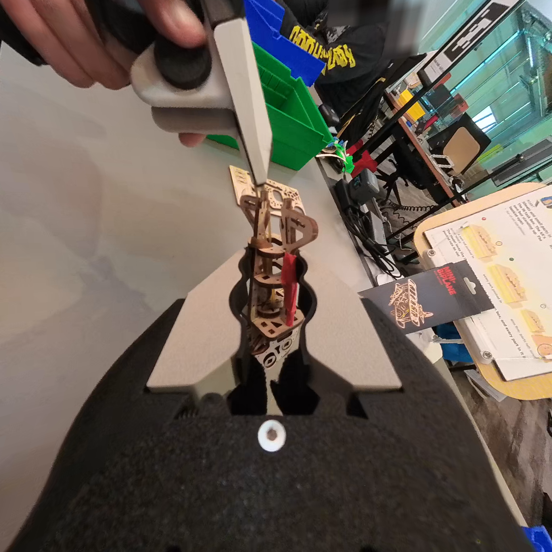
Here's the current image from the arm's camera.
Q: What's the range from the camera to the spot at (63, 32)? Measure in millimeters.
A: 112 mm or so.
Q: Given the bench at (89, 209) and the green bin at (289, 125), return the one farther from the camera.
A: The green bin.
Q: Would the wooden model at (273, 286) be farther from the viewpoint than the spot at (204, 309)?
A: yes
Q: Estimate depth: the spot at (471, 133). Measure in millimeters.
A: Approximately 1882 mm.
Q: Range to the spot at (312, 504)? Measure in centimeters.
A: That's 4 cm.
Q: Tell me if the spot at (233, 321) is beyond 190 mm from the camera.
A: no
